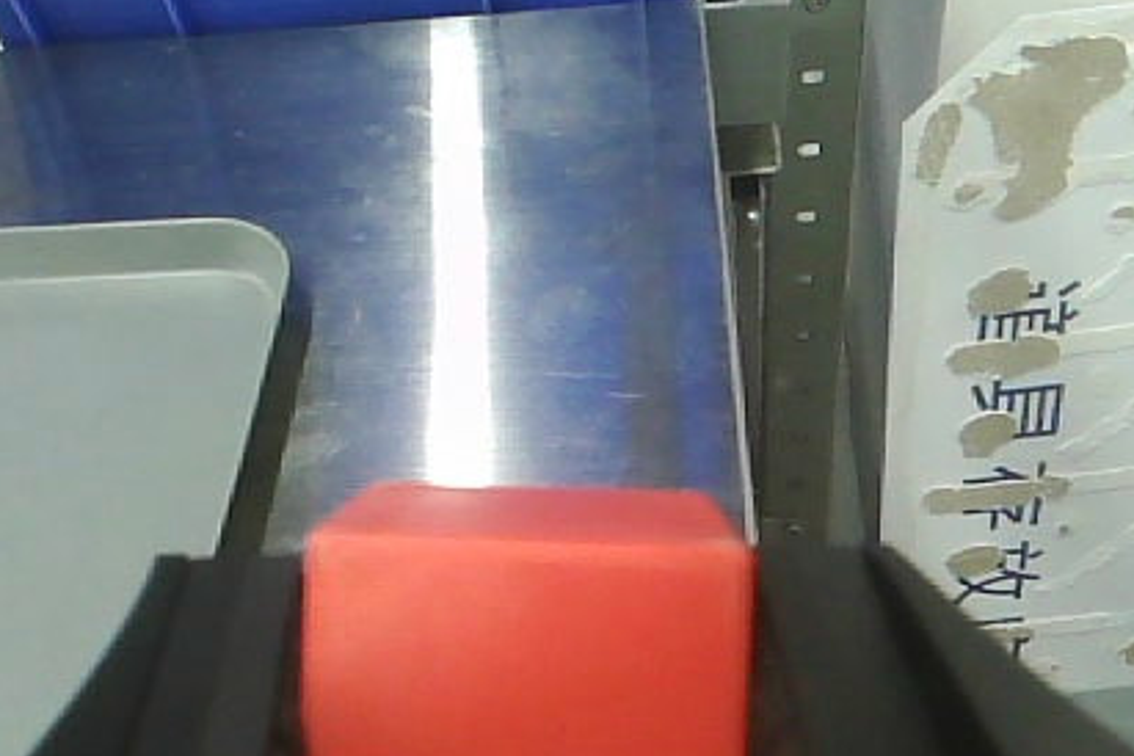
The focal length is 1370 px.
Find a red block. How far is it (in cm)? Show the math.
Position in the image: (525, 658)
Edge pixels: (303, 732), (742, 739)
Span in pixels = √((742 − 303)² + (739 − 732)²) = 439 px
Real span ≈ 3.1 cm
Depth = focal length × real span / span in pixels = 1370 × 3.1 / 439 = 9.7 cm
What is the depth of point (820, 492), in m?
0.987
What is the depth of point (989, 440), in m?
1.009
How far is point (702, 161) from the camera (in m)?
0.487
